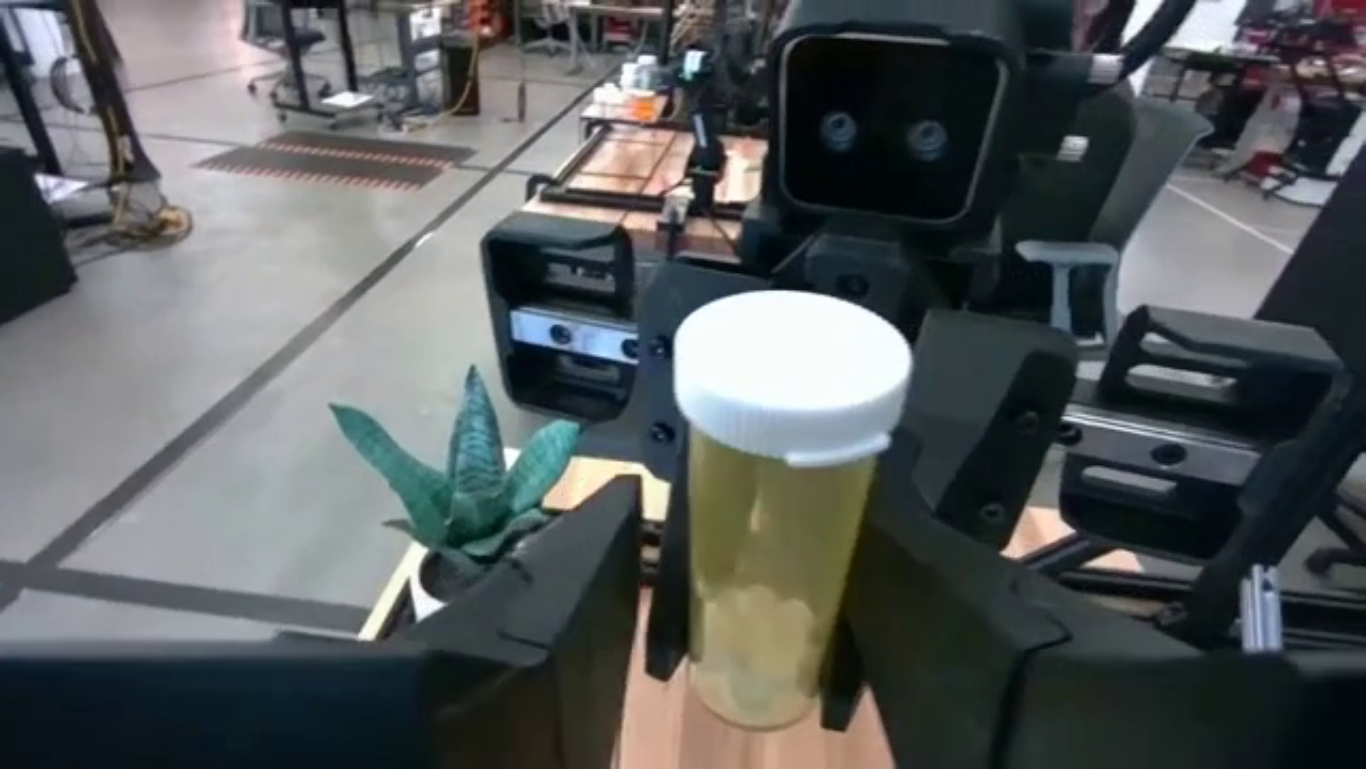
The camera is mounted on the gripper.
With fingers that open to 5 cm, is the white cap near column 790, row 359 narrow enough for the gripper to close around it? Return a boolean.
true
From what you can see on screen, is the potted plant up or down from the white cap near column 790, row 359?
down
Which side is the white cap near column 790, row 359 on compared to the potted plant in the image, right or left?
right
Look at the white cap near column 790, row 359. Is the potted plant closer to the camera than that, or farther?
farther
